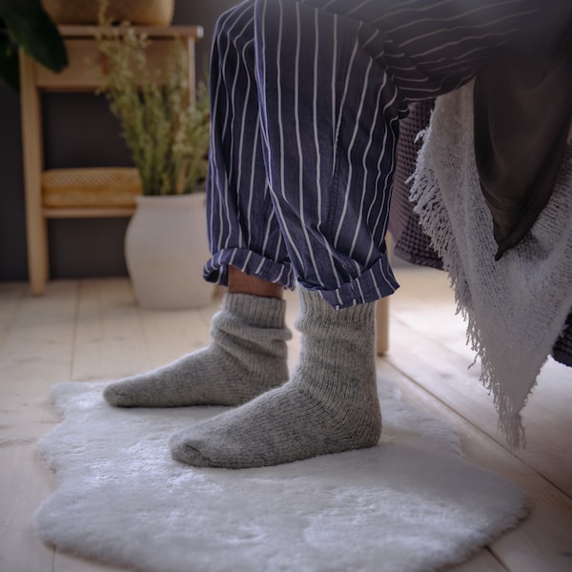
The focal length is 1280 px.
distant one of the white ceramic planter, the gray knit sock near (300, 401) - The white ceramic planter.
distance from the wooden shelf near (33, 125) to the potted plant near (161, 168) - 0.36 m.
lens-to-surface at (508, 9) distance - 1.69 m.
